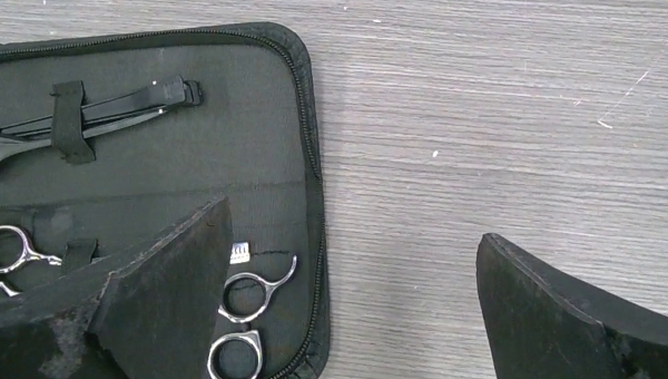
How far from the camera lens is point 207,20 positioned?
302mm

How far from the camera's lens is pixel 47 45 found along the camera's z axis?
0.848 feet

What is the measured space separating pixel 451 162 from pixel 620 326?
7.67 inches

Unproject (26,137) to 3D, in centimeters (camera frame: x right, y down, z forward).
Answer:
(-16.4, -2.8, 26.3)

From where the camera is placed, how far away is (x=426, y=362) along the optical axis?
236 millimetres

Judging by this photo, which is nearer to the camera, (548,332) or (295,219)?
(548,332)

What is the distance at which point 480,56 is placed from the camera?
278mm

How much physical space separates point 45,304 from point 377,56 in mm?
237

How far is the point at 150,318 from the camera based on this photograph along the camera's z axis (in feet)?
0.321

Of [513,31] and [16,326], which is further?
[513,31]

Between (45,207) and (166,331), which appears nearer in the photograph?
(166,331)

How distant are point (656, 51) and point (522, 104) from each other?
0.283ft

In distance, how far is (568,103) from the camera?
0.870ft

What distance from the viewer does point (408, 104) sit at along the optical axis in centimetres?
27.4

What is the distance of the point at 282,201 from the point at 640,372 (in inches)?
8.38

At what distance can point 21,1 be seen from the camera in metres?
0.319

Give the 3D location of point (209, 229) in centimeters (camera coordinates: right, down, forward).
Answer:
(-3.5, 1.1, 14.0)
